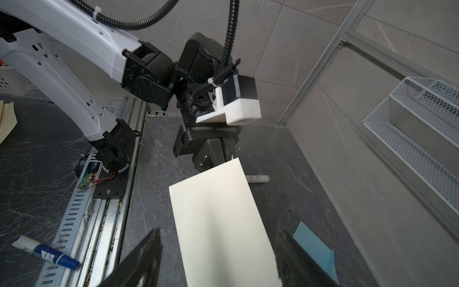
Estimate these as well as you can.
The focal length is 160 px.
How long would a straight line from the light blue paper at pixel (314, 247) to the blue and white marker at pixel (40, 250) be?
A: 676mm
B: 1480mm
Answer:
A: 676mm
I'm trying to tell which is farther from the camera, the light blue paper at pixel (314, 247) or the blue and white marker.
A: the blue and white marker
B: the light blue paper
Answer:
B: the light blue paper
